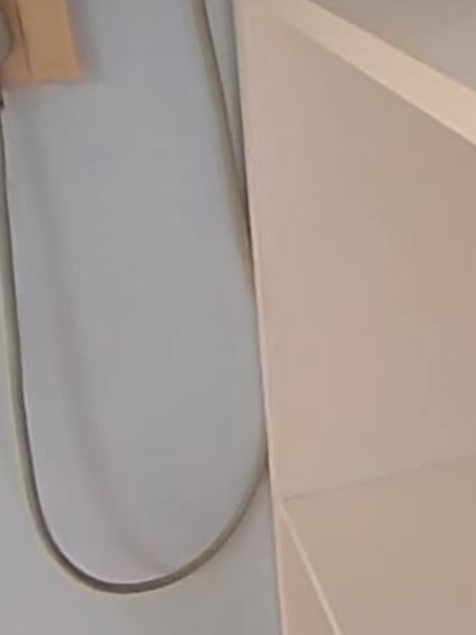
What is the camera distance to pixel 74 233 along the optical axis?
1.995 feet

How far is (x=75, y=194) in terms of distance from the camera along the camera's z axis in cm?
60.0

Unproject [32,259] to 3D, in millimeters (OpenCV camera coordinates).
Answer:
(-131, -36, 581)

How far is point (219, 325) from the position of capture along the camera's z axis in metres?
0.740

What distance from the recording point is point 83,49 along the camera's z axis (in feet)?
1.866

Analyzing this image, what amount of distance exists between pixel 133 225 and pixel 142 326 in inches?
3.21

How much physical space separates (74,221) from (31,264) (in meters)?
0.045

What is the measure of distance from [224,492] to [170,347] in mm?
155

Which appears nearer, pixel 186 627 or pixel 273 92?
pixel 273 92

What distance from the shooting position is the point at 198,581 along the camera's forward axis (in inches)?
32.41

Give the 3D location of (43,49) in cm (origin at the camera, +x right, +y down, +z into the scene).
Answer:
(-11.3, -15.4, 53.7)

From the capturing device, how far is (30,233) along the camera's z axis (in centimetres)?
57.3

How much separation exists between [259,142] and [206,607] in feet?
1.473

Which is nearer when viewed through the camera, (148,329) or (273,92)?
(273,92)

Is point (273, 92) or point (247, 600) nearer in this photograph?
point (273, 92)

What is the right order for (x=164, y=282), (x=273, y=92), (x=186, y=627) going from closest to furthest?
(x=273, y=92)
(x=164, y=282)
(x=186, y=627)

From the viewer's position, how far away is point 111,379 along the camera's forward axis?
2.241 ft

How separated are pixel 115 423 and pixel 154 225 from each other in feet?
0.509

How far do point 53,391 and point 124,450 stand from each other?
100mm

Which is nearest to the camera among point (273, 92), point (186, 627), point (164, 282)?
point (273, 92)

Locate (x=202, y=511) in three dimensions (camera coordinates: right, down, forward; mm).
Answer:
(-32, 169, 782)

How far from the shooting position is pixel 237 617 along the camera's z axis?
2.744ft

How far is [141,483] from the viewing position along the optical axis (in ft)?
2.407
